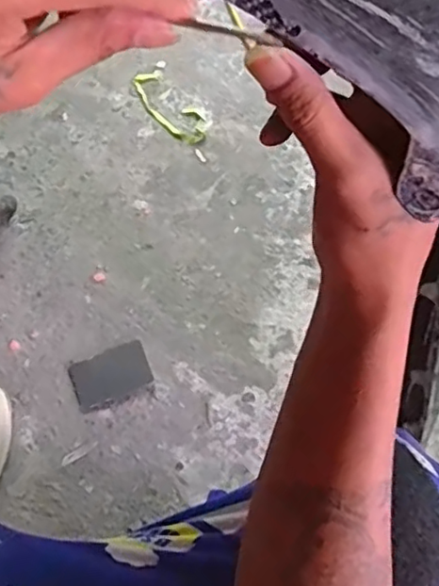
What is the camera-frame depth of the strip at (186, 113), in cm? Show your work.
Edge pixels: (135, 75), (204, 140)
Physical size across the view ≈ 17.0 cm
Size in pixels = √((204 - 135)² + (140 - 75)²) = 95 px
Focal length ≈ 600 px
Depth = focal length × physical size / size in pixels = 600 × 17.0 / 95 = 107.4 cm
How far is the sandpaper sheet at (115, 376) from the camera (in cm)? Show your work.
Edge pixels: (74, 391), (148, 362)
Physical size across the view ≈ 11.8 cm
Size in pixels = √((148 - 74)² + (391 - 362)²) = 79 px
Depth = focal length × physical size / size in pixels = 600 × 11.8 / 79 = 89.6 cm
